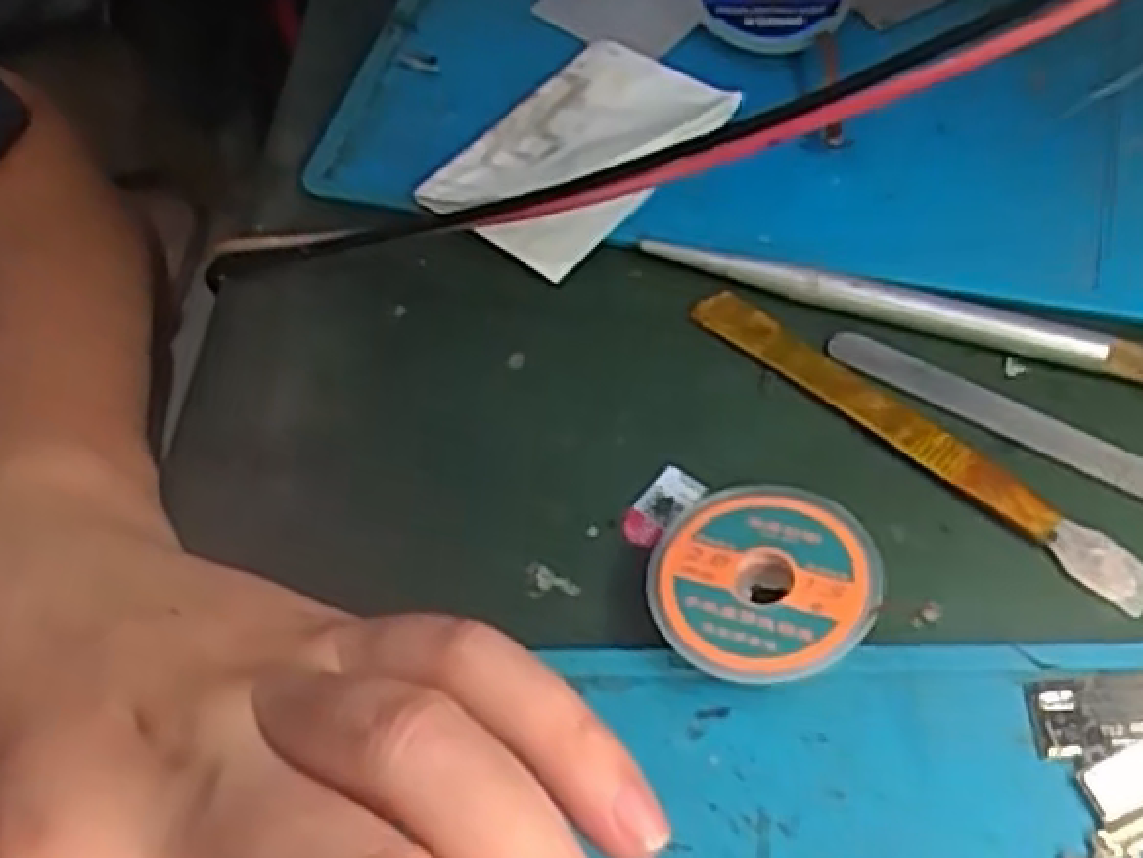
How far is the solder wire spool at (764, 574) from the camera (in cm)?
23.4
